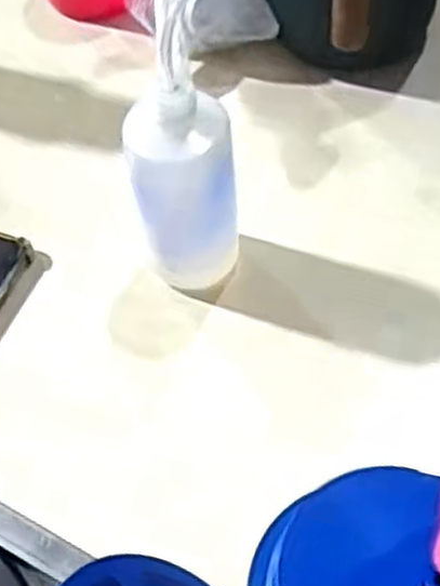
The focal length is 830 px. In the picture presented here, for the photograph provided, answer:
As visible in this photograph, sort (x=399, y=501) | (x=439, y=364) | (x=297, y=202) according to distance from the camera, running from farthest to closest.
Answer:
(x=297, y=202), (x=439, y=364), (x=399, y=501)

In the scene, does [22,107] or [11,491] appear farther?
[22,107]

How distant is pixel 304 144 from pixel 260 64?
0.11m

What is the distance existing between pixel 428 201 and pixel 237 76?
228 millimetres

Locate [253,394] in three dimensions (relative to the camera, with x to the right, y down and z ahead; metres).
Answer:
(0.025, 0.075, 0.611)

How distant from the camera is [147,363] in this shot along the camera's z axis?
0.61m

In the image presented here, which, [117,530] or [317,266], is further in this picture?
[317,266]

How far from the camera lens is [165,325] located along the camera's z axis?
0.63 metres

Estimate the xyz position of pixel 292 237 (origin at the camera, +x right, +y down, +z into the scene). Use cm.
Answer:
(5.5, -4.1, 64.7)

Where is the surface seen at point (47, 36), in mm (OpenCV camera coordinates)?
(-166, -242, 843)

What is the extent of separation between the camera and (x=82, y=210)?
2.401 feet

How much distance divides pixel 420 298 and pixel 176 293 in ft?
0.60

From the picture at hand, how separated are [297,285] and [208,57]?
11.12 inches

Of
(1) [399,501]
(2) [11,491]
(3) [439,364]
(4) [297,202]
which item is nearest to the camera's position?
(1) [399,501]

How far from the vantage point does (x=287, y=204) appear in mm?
680

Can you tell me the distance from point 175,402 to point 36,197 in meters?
0.25

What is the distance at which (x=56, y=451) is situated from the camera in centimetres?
56.3

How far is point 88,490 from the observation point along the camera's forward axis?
1.827 ft

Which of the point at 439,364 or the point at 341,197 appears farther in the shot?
the point at 341,197

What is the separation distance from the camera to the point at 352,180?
0.70 m

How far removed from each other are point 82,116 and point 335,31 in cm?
24.5

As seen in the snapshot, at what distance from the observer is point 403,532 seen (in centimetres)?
47.1

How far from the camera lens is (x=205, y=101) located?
0.56 meters
